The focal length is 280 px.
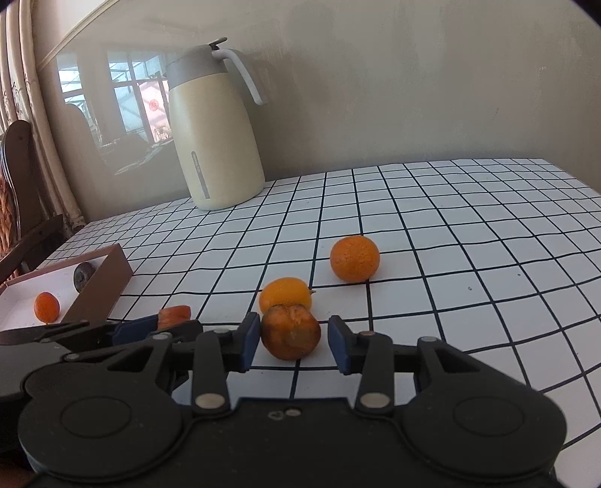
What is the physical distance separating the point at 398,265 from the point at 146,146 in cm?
58.7

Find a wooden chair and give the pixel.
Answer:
(18, 210)

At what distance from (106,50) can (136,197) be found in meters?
0.399

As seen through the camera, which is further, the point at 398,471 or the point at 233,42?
the point at 233,42

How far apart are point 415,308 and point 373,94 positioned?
0.406 meters

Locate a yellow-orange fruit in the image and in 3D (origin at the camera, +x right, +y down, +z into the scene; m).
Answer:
[285, 295], at (-0.006, 0.027, 0.186)

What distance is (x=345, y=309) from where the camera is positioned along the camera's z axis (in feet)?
0.659

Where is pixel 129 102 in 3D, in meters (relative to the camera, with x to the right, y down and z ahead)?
(-0.375, -0.347, 0.487)

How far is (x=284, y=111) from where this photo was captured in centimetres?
46.8

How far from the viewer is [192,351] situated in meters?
0.086

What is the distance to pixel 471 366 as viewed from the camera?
0.066m

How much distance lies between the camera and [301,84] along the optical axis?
43.6 cm

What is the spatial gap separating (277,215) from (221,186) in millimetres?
112

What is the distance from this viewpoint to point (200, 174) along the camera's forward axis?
1.329 ft

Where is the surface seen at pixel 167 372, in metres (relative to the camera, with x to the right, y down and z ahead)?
(-0.039, 0.036, 0.075)

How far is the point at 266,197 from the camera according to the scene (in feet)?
1.439

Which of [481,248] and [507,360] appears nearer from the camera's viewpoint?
[507,360]

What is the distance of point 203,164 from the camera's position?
39.7 cm

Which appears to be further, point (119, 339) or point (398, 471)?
point (119, 339)
